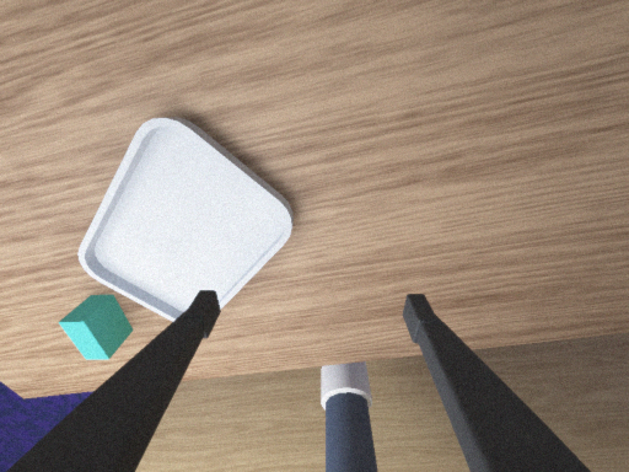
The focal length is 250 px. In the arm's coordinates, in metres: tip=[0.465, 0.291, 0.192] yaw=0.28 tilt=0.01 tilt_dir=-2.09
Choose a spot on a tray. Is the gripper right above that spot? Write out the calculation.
Tray: pixel (182, 220)
Spot straight below the gripper: (318, 178)
Error right in the image ≈ -0.161 m
Error up in the image ≈ -0.052 m
Image right, in the arm's axes = (cos(yaw), sin(yaw)) = (cos(0.28), sin(0.28)) = (0.961, 0.276)
Image up, in the arm's axes = (-sin(yaw), cos(yaw)) = (-0.276, 0.961)
Move = error right * image right + error up * image up = -0.161 * (0.961, 0.276) + (-0.052) * (-0.276, 0.961) = (-0.140, -0.094) m
New position = tip + move = (0.465, 0.291) + (-0.140, -0.094) = (0.325, 0.197) m
Length of the move = sqrt((-0.140)^2 + (-0.094)^2) = 0.169 m
Lined up (within 0.02 m)? 0.169 >= 0.02, so no
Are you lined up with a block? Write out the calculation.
Block: pixel (97, 326)
Spot straight below the gripper: (318, 178)
Error right in the image ≈ -0.292 m
Error up in the image ≈ -0.192 m
Image right, in the arm's axes = (cos(yaw), sin(yaw)) = (cos(0.28), sin(0.28)) = (0.961, 0.276)
Image up, in the arm's axes = (-sin(yaw), cos(yaw)) = (-0.276, 0.961)
Move = error right * image right + error up * image up = -0.292 * (0.961, 0.276) + (-0.192) * (-0.276, 0.961) = (-0.228, -0.265) m
New position = tip + move = (0.465, 0.291) + (-0.228, -0.265) = (0.237, 0.026) m
Length of the move = sqrt((-0.228)^2 + (-0.265)^2) = 0.350 m
Lined up (within 0.02 m)? 0.350 >= 0.02, so no
